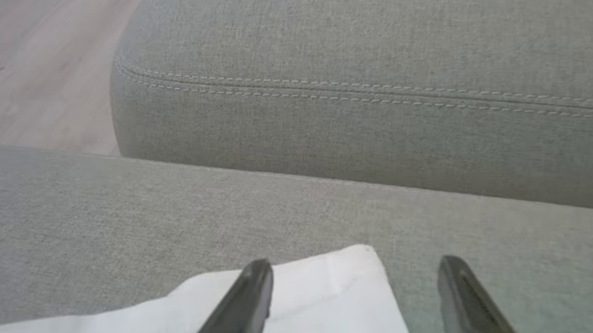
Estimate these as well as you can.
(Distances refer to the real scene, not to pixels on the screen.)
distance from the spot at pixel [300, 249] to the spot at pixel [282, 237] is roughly 0.010m
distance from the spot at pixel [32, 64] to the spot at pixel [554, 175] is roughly 1.131m
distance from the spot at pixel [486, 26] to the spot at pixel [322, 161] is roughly 0.133m
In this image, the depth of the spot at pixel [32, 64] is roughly 1.053m.
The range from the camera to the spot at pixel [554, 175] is 0.241m.
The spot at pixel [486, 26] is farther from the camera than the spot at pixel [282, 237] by 0.100m.
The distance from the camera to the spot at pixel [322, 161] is 0.291m.
